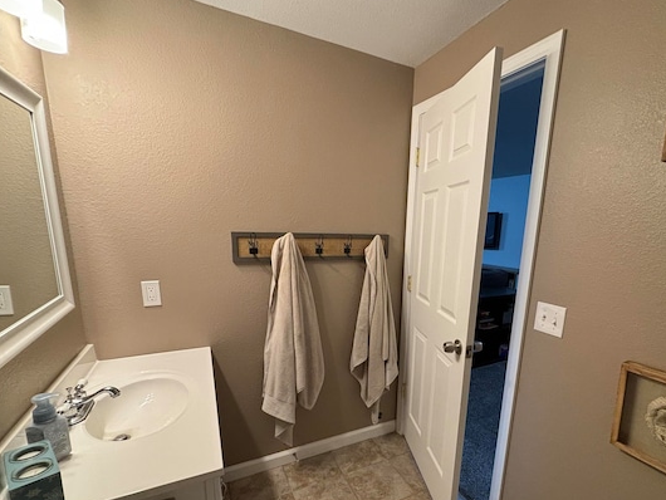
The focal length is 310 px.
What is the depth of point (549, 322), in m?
1.167
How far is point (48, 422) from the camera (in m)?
0.754
